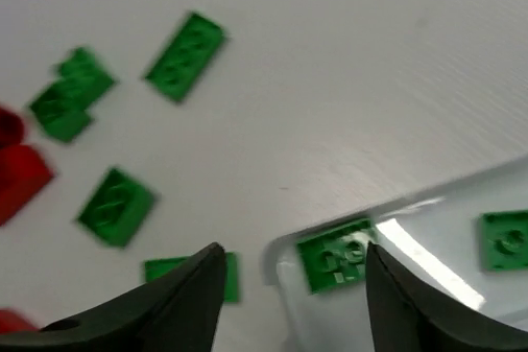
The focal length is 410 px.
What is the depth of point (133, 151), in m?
0.301
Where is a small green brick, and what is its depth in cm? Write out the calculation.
Pixel: (114, 214)
Endpoints: (98, 237), (135, 181)
Apparent size = √((135 - 98)² + (237 - 181)²) = 67 px
True size ≈ 4.5 cm
Depth = focal length × true size / apparent size = 410 × 4.5 / 67 = 27.5 cm
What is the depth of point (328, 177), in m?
0.269
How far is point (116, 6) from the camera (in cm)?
32.7
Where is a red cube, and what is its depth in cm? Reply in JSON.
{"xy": [14, 172], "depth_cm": 29.3}
